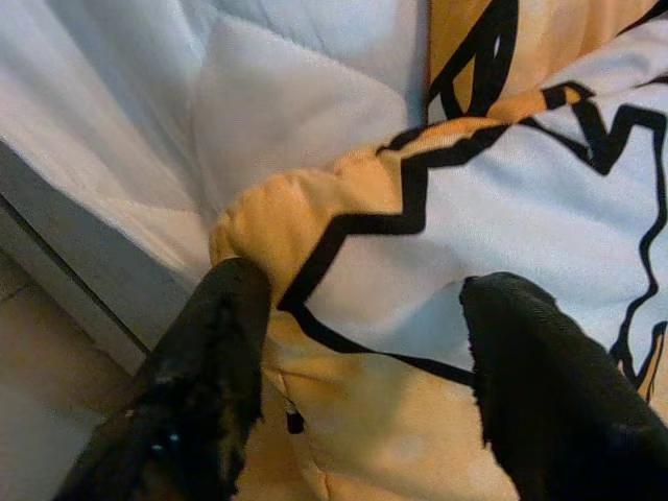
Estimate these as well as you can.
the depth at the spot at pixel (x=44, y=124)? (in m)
approximately 0.143 m
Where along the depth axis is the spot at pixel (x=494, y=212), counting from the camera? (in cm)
approximately 10.3 cm
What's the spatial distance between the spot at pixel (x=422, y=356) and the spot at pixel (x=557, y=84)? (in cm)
approximately 9.2 cm
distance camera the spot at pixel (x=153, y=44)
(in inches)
approximately 5.2 in
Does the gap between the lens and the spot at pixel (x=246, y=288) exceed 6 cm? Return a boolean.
true
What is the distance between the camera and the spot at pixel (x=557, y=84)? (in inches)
approximately 5.0 in
